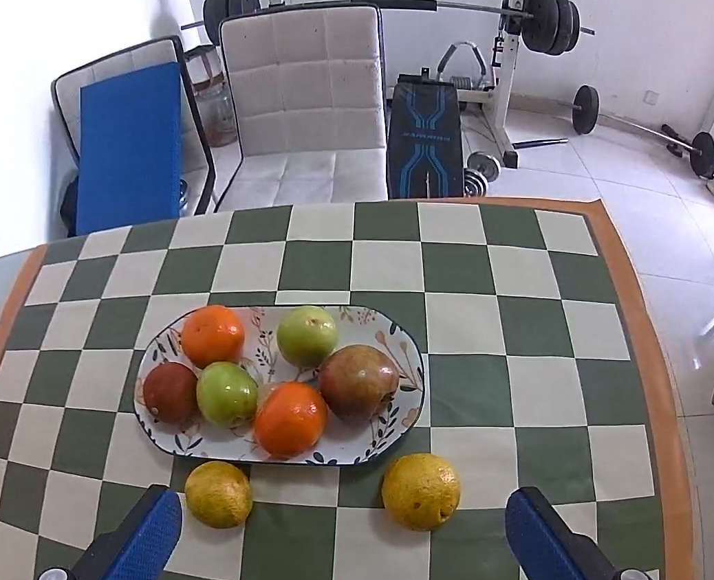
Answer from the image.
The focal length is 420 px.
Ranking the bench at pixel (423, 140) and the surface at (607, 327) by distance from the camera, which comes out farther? bench at pixel (423, 140)
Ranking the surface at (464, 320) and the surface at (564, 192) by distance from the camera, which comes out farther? surface at (564, 192)
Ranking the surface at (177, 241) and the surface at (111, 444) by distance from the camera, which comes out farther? surface at (177, 241)
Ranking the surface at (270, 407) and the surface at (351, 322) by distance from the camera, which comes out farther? surface at (351, 322)
